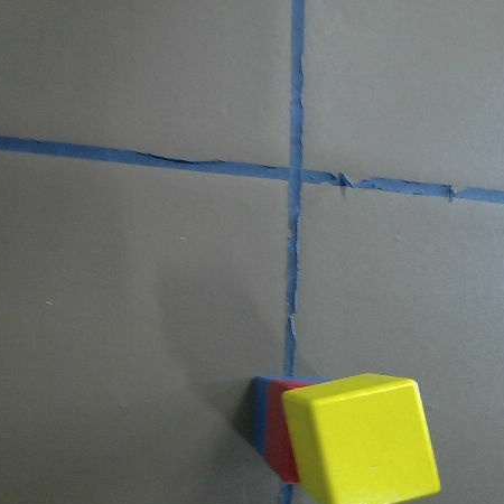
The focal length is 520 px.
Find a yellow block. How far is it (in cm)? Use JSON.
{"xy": [362, 447], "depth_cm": 22.7}
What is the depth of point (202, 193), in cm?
37.2
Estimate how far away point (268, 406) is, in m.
0.325
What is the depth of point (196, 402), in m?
0.354
